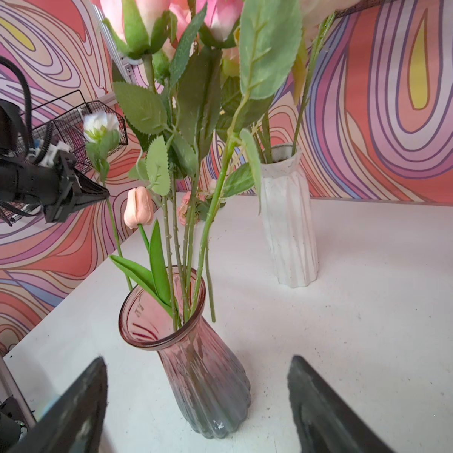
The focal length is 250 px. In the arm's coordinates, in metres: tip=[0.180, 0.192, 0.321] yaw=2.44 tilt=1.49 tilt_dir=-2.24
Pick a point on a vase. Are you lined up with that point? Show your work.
Vase: at (284, 186)
Spot straight below the gripper: below the picture
Gap right in the picture: about 0.112 m
Gap up in the picture: about 0.291 m
Picture right, in the arm's axes = (cos(yaw), sin(yaw)) = (cos(2.44), sin(2.44)) = (-0.764, 0.645)
Picture up, in the arm's axes = (-sin(yaw), cos(yaw)) = (-0.645, -0.764)
Move = gap right * picture right + gap up * picture up = 0.112 * (-0.764, 0.645) + 0.291 * (-0.645, -0.764) = (-0.273, -0.150) m
Target = tip + move = (0.180, 0.192) + (-0.273, -0.150) = (-0.093, 0.042) m
Distance to move = sqrt((-0.273)^2 + (-0.150)^2) = 0.311 m
Lined up (within 0.02 m)? 0.311 >= 0.02, so no
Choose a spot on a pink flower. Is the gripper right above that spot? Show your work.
Pink flower: at (138, 210)
Spot straight below the gripper: below the picture
Gap right in the picture: about -0.069 m
Gap up in the picture: about 0.197 m
Picture right, in the arm's axes = (cos(yaw), sin(yaw)) = (cos(2.44), sin(2.44)) = (-0.764, 0.645)
Picture up, in the arm's axes = (-sin(yaw), cos(yaw)) = (-0.645, -0.764)
Move = gap right * picture right + gap up * picture up = -0.069 * (-0.764, 0.645) + 0.197 * (-0.645, -0.764) = (-0.074, -0.195) m
Target = tip + move = (0.180, 0.192) + (-0.074, -0.195) = (0.106, -0.003) m
Distance to move = sqrt((-0.074)^2 + (-0.195)^2) = 0.209 m
Lined up (within 0.02 m)? 0.209 >= 0.02, so no
